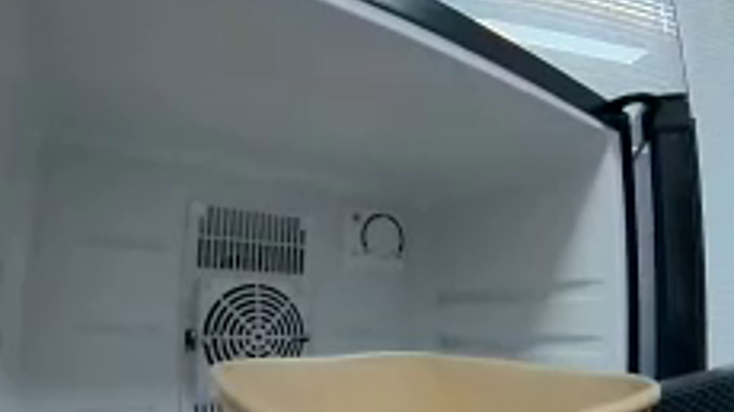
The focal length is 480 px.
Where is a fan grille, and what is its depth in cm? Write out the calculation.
Pixel: (253, 324)
Opposite edges: (203, 325), (302, 316)
Apparent span = √((302 - 203)² + (325 - 316)²) = 99 px
Real span ≈ 7.7 cm
Depth = focal length × real span / apparent span = 480 × 7.7 / 99 = 37.3 cm
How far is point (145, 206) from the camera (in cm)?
31.3
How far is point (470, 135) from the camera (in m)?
0.322
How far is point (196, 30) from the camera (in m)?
0.191
